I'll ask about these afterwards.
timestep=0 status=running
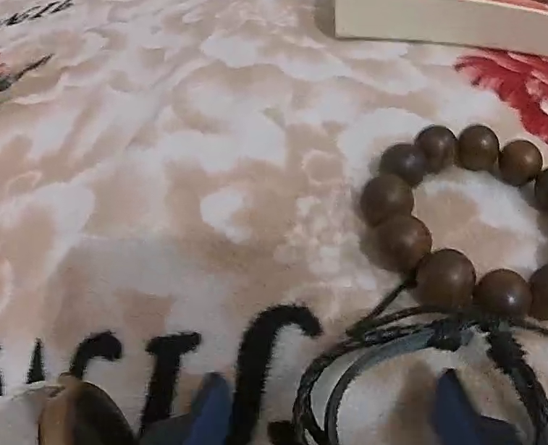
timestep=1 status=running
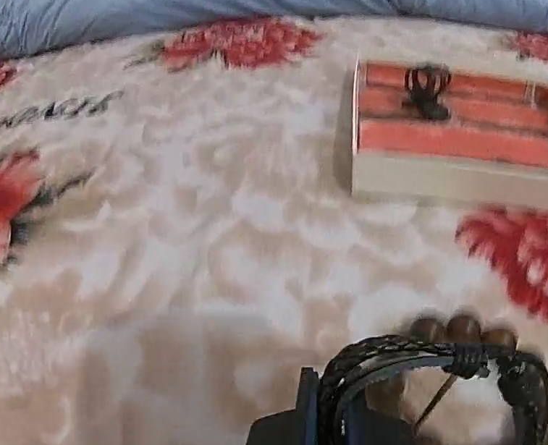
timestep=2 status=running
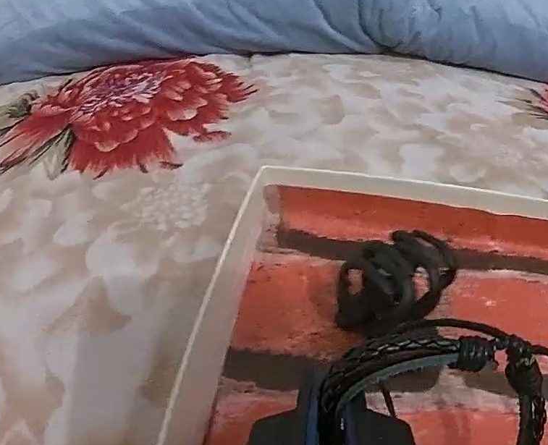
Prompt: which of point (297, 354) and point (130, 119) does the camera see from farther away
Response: point (130, 119)

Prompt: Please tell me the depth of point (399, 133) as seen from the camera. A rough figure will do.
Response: Roughly 347 mm from the viewpoint.

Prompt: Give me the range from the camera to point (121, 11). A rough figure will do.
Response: It's 484 mm away.

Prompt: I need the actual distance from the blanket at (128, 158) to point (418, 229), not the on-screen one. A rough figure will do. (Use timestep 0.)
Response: They're about 131 mm apart.

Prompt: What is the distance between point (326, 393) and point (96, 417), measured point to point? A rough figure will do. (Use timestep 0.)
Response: Roughly 64 mm in a straight line.

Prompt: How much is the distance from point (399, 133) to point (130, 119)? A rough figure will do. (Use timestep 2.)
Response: Around 229 mm, point to point.

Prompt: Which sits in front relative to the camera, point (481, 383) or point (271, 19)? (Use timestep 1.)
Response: Point (481, 383), by the look of it.

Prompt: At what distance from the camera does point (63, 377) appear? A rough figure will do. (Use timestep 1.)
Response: Somewhere near 208 mm.

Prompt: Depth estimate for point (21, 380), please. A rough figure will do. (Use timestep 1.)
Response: 206 mm.

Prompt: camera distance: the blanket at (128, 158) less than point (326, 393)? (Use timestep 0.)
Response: No.

